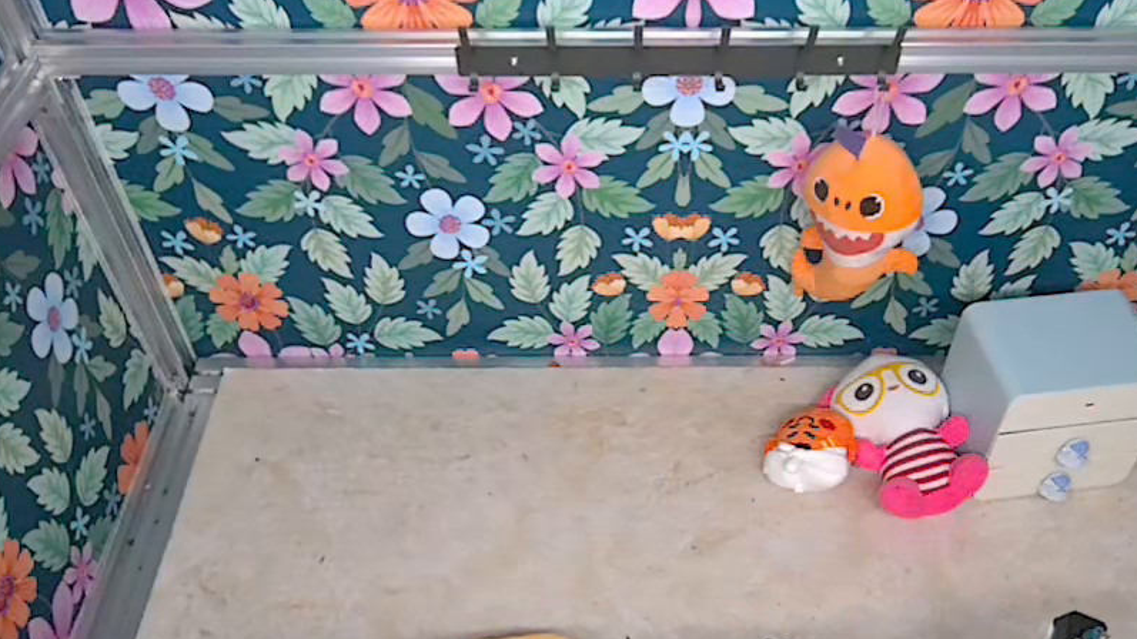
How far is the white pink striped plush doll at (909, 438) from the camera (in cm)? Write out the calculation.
Real size: about 19.3 cm
Endpoints: (865, 357), (953, 518)
Size in pixels = sqrt((953 - 865)^2 + (518 - 357)^2) = 183 px
Focal length: about 1040 px
Distance from the camera = focal length * real size / size in pixels = 1040 * 19.3 / 183 = 109.7 cm
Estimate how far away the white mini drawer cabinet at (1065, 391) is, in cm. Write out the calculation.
Real size: about 21.0 cm
Endpoints: (1036, 293), (1094, 489)
Size in pixels = sqrt((1094 - 1036)^2 + (489 - 293)^2) = 204 px
Distance from the camera = focal length * real size / size in pixels = 1040 * 21.0 / 204 = 107.1 cm
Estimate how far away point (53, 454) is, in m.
1.04
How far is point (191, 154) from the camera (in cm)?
105.6
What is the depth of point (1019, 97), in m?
1.01
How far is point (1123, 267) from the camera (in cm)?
117.1
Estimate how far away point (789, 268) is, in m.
1.16
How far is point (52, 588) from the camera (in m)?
1.04
